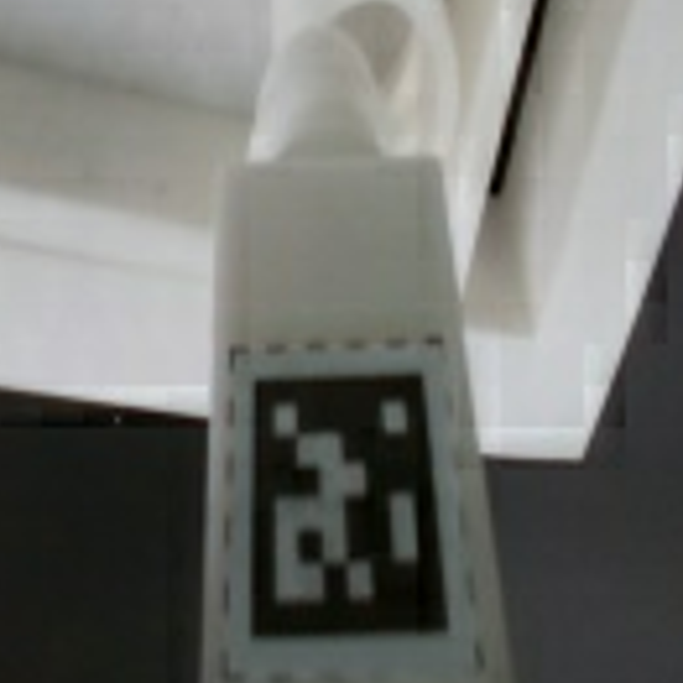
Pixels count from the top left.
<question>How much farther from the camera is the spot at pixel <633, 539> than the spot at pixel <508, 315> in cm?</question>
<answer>7.1</answer>
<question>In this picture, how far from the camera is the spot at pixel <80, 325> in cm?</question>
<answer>16.0</answer>
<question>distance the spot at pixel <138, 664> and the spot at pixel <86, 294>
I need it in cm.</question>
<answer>10.6</answer>
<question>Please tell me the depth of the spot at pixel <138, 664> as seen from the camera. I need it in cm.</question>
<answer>24.5</answer>
